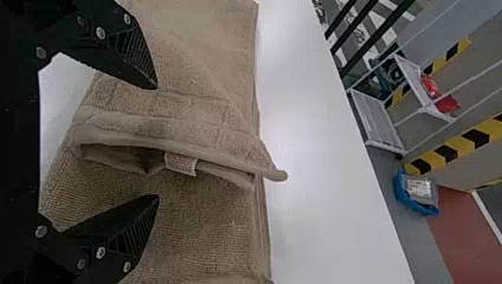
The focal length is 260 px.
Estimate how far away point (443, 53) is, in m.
1.91
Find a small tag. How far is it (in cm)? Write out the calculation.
Location: (180, 162)
Endpoints: (164, 160), (194, 167)
Apparent span = sqrt((194 - 164)^2 + (167 - 160)^2) = 31 px
Physical span ≈ 2.4 cm
Distance from the camera = focal length * physical span / apparent span = 260 * 2.4 / 31 = 20.1 cm
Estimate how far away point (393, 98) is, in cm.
220.1
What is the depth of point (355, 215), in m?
0.29
